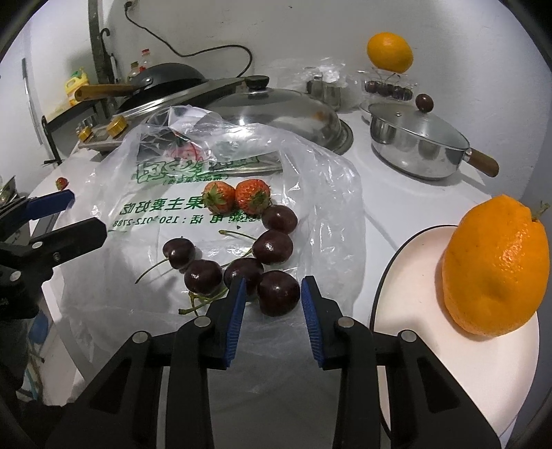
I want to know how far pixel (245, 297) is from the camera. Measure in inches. 4.1 inches
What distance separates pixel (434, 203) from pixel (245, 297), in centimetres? 24.0 centimetres
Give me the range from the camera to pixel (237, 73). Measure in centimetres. 54.1 centimetres
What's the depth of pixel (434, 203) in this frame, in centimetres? 20.3 centimetres
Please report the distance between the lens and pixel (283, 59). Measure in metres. 0.463 metres
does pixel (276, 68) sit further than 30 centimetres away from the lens Yes
